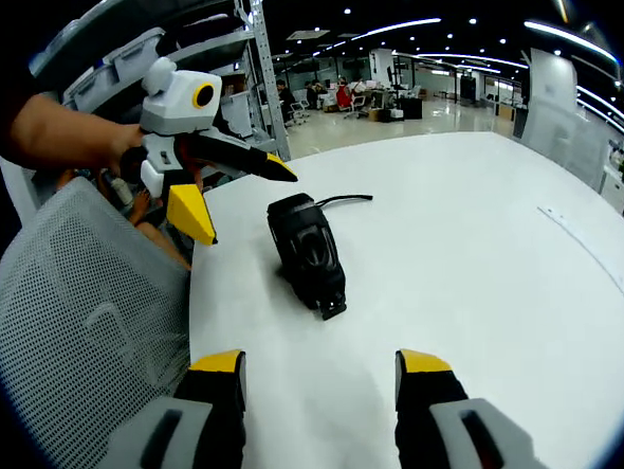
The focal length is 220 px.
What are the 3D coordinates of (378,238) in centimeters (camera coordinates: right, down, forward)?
(8.0, 0.5, 26.4)

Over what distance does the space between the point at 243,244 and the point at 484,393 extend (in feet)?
1.06

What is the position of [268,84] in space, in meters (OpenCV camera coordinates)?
(-0.191, -0.636, 0.778)

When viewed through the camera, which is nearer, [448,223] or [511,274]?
[511,274]

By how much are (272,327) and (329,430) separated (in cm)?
10.7

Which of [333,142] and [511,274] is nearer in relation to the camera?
[511,274]

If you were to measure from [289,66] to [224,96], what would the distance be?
544.3cm

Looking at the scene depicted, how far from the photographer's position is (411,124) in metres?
3.57

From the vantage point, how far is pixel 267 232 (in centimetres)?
31.2

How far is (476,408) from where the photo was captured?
41 mm

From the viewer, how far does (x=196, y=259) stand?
0.962 ft

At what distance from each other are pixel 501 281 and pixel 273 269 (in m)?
0.26

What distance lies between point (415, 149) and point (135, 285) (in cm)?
61.9

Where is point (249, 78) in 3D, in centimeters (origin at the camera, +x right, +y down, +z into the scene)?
(-39.8, -96.9, 110.5)

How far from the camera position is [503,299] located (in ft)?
0.52

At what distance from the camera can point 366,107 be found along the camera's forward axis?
4.01 metres

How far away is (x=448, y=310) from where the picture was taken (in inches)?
6.70

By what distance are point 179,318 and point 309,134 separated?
12.646 ft

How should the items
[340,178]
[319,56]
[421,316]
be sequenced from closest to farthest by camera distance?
[421,316], [340,178], [319,56]

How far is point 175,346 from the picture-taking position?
0.18 metres

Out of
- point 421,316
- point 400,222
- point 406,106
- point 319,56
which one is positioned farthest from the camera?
point 319,56

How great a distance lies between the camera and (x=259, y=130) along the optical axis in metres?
1.20

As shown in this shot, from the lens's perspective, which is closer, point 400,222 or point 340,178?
point 400,222
